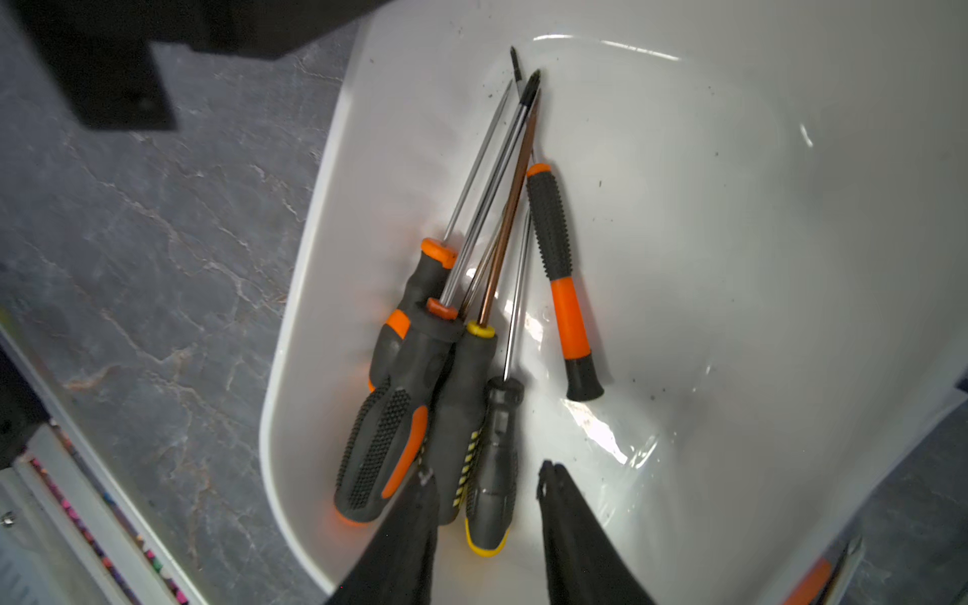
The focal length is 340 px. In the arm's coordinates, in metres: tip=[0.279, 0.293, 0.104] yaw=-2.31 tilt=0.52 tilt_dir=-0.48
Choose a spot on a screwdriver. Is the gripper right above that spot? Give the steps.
Screwdriver: pixel (388, 431)
Where the gripper would land: (505, 422)
Error right in the image ≈ -0.047 m
Error up in the image ≈ 0.000 m
Image right, in the arm's axes = (cos(yaw), sin(yaw)) = (cos(-2.31), sin(-2.31)) = (-0.674, -0.739)
Image up, in the arm's axes = (-sin(yaw), cos(yaw)) = (0.739, -0.674)
Move = error right · image right + error up · image up = -0.047 · (-0.674, -0.739) + 0.000 · (0.739, -0.674) = (0.032, 0.035) m
Goal = tip + move = (0.279, 0.293) + (0.032, 0.035) = (0.311, 0.328) m
Distance to move = √(0.032² + 0.035²) = 0.047 m
Lined up (within 0.02 m)? 0.047 ≥ 0.02, so no
